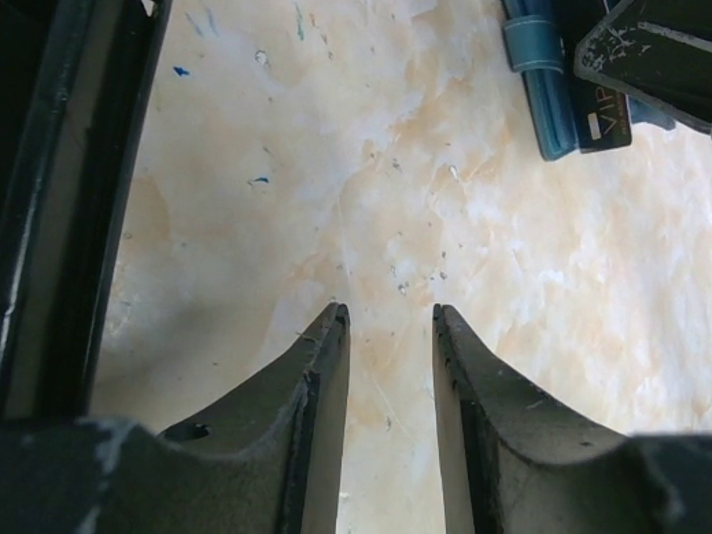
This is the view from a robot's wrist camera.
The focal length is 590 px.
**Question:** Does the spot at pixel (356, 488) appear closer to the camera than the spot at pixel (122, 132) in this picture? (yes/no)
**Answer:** No

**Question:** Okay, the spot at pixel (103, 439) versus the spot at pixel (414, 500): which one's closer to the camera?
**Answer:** The spot at pixel (103, 439)

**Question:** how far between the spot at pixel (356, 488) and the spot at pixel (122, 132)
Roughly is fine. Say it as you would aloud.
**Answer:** One hundred twenty-one millimetres

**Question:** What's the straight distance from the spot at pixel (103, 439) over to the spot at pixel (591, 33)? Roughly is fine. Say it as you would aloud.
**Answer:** Two hundred thirty-two millimetres

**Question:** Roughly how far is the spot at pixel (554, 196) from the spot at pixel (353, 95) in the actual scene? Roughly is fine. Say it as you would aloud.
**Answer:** One hundred twenty-one millimetres

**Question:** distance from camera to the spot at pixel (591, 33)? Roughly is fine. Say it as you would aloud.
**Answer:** Two hundred seventeen millimetres

